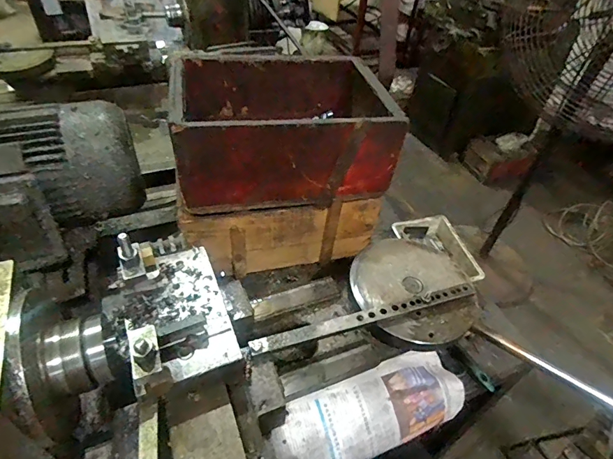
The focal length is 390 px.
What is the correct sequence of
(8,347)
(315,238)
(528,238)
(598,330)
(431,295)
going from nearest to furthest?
1. (8,347)
2. (431,295)
3. (315,238)
4. (598,330)
5. (528,238)

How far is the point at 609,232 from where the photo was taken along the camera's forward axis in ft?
6.601

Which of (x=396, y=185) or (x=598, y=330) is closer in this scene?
(x=598, y=330)

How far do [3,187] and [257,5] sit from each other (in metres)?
0.985

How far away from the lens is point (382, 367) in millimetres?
607

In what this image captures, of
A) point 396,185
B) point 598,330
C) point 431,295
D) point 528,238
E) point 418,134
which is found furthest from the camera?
point 418,134

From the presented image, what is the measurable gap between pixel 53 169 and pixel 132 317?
0.272 m

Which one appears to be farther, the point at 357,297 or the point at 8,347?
the point at 357,297

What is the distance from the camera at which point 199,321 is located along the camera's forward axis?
44.1 cm

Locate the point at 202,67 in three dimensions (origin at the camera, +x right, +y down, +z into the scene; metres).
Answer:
(-0.184, -0.286, 0.691)

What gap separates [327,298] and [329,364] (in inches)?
4.63

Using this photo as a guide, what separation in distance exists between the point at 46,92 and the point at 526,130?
2.511 m

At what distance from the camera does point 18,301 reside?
359 mm

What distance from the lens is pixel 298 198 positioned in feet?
2.161

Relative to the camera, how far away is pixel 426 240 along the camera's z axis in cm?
85.6

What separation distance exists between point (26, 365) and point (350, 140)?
1.555ft

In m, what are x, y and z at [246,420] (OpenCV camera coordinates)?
(-0.067, 0.214, 0.439)

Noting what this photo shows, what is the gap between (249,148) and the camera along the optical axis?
22.37 inches

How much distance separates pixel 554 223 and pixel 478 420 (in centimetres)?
123.6

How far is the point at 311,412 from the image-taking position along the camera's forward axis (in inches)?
21.84

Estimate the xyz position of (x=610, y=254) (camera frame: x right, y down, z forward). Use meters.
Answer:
(1.517, 0.127, 1.960)

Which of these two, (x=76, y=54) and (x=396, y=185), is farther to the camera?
(x=396, y=185)

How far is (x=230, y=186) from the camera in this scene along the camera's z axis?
603 mm
